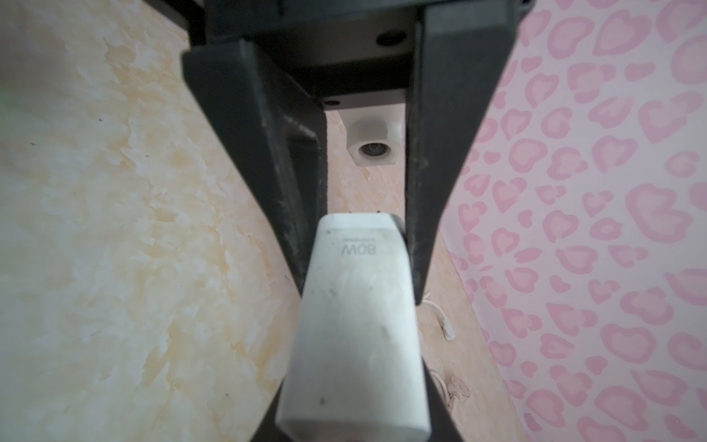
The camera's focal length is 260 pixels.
Okay, the spot at pixel x=184, y=301 versus the spot at pixel x=542, y=187: which one's closer to the camera?
The spot at pixel x=184, y=301
Okay, the spot at pixel x=560, y=210 versus the spot at pixel x=171, y=375: which one's closer to the camera?
The spot at pixel x=171, y=375
Okay, the spot at pixel x=431, y=177 versus the spot at pixel x=627, y=176: which one's closer to the camera?
The spot at pixel x=431, y=177
In the actual world, the spot at pixel x=627, y=176 is how far from the spot at pixel x=184, y=301?
About 737 millimetres
Report the depth value at the spot at pixel x=188, y=270.
About 268 millimetres
How much distance lies between the spot at pixel x=431, y=177 and the spot at pixel x=542, y=187, point to point?
About 639 millimetres
I'm wondering how far the spot at pixel x=560, y=210 is from the spot at pixel x=171, y=375.
About 699 millimetres
